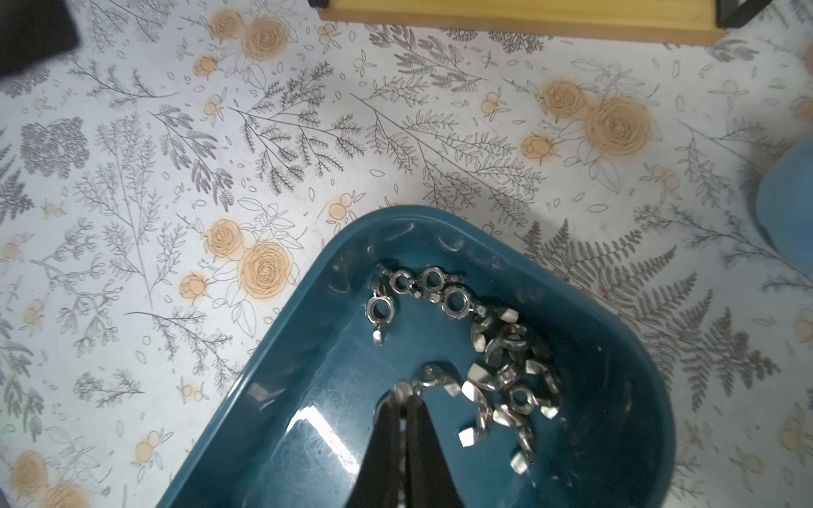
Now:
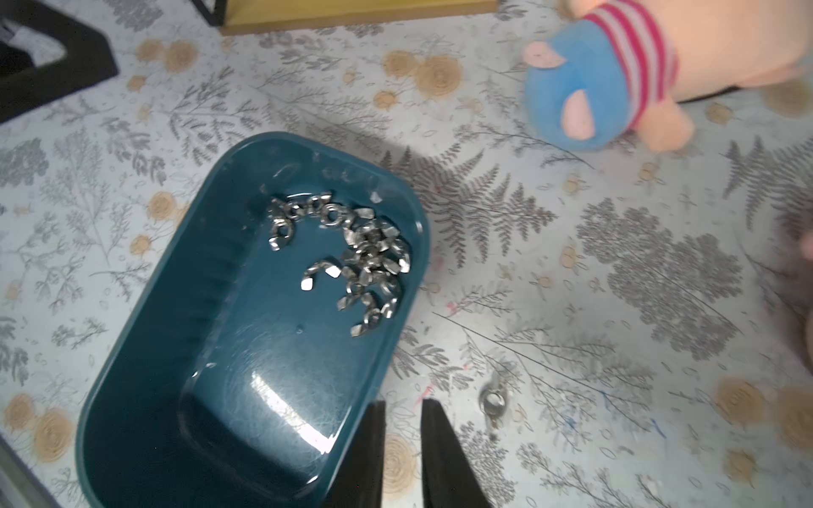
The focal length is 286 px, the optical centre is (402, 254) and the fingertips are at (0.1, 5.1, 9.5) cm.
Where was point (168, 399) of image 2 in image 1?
out of view
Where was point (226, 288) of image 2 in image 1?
[305, 379]
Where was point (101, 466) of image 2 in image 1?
out of view
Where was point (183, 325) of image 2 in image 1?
[251, 435]
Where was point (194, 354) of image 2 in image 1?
[253, 464]
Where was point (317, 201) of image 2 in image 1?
[436, 276]
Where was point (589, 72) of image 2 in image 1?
out of view
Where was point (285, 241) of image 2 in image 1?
[387, 327]
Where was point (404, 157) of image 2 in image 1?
[559, 236]
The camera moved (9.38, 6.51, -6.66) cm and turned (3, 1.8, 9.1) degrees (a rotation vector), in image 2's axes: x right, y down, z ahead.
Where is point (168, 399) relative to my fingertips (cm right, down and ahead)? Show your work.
Same point in image 1: out of view, so can't triangulate
Estimated depth ~ 22.0 cm
Right of the camera ~ -18.1 cm
Down from the camera ~ 10.5 cm
From the fingertips = (right, down, depth) - fingertips = (-18.1, 10.5, 22.0) - (0.1, 5.1, 9.5) = (-18.2, 5.4, 12.5) cm
Between the fingers? no
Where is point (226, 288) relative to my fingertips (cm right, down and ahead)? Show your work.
Same point in image 1: (305, 379)
Lens distortion: small
With the camera's turn undone = (305, 379) rotated by (-3, -1.8, -9.1) degrees = (315, 414)
Parallax in y = 414 - 288 = 126 px
Pixels from centre = 414 - 254 = 160 px
Depth = (focal length * move down - pixels from centre * move ahead) / parallax = (286 * 6.51 - 160 * (-6.66)) / 126 = (1861.86 - (-1065.6)) / 126 = 2927.46 / 126 = 23.2 cm
Right of the camera ~ -14.3 cm
Down from the camera ~ 2.6 cm
From the fingertips = (right, down, depth) - fingertips = (-14.3, 2.6, 23.2) - (0.1, 5.1, 9.5) = (-14.4, -2.5, 13.7) cm
Between the fingers? no
